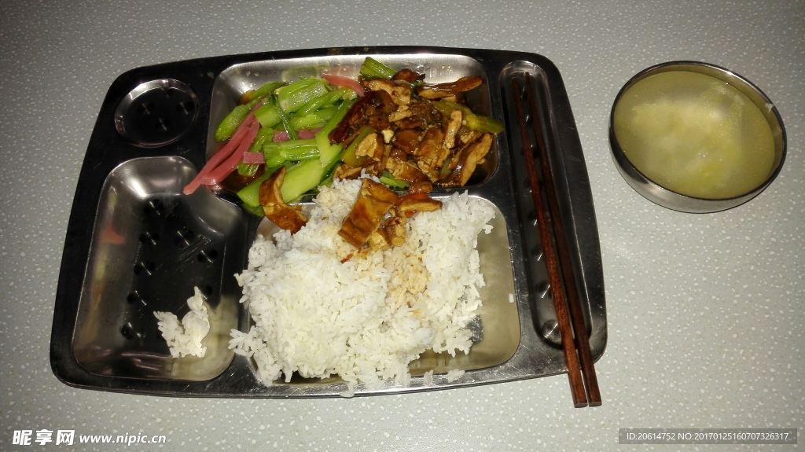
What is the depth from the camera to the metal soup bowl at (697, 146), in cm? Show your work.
Edges: (608, 137), (787, 137)
Real size across the line of sight ≈ 12.7 cm
Size in pixels = 787 - 608 = 179 px
Focal length ≈ 600 px
Depth = focal length × real size / size in pixels = 600 × 12.7 / 179 = 42.6 cm
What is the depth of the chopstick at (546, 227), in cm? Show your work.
Edges: (512, 78), (582, 406)
Real size across the line of sight ≈ 23.0 cm
Size in pixels = √((582 - 512)² + (406 - 78)²) = 335 px
Depth = focal length × real size / size in pixels = 600 × 23.0 / 335 = 41.2 cm
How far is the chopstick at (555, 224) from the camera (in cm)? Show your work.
Edges: (523, 75), (590, 405)
Real size across the line of sight ≈ 23.2 cm
Size in pixels = √((590 - 523)² + (405 - 75)²) = 337 px
Depth = focal length × real size / size in pixels = 600 × 23.2 / 337 = 41.3 cm
